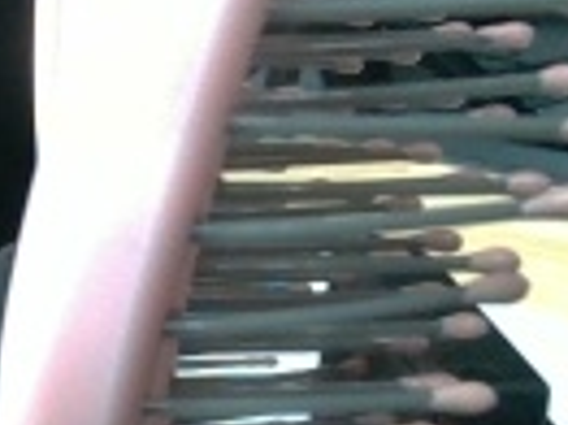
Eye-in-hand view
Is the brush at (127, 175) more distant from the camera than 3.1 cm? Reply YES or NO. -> YES
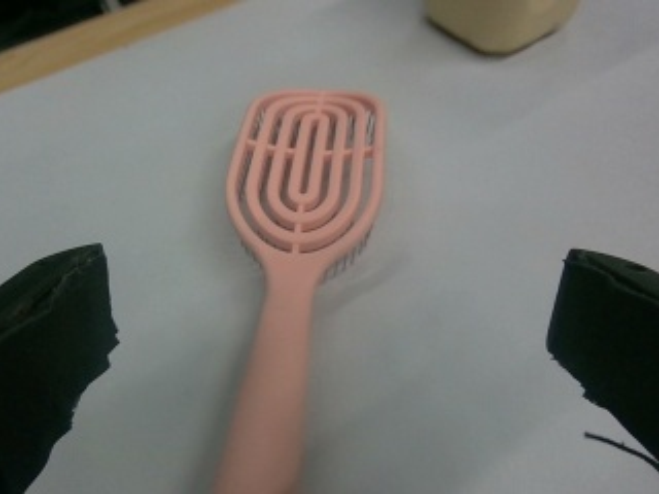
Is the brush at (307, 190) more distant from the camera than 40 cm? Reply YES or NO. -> NO
